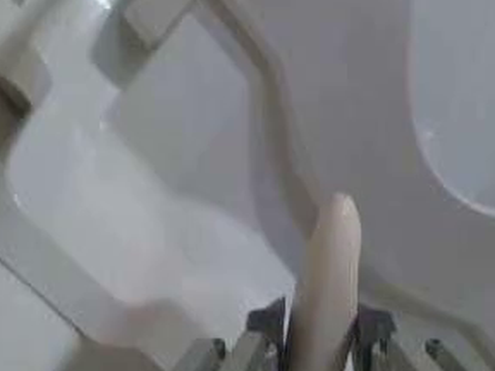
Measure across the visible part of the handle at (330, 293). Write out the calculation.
Real size ≈ 2.0 cm
Opposite edges: (295, 291), (359, 295)
Apparent size = √((359 - 295)² + (295 - 291)²) = 64 px
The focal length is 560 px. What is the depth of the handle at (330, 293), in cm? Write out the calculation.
Distance from the camera = focal length × real size / apparent size = 560 × 2.0 / 64 = 17.5 cm
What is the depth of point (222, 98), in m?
0.333
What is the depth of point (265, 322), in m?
0.178
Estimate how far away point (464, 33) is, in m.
0.397
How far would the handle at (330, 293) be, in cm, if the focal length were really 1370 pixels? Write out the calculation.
Distance from the camera = focal length × real size / apparent size = 1370 × 2.0 / 64 = 42.8 cm
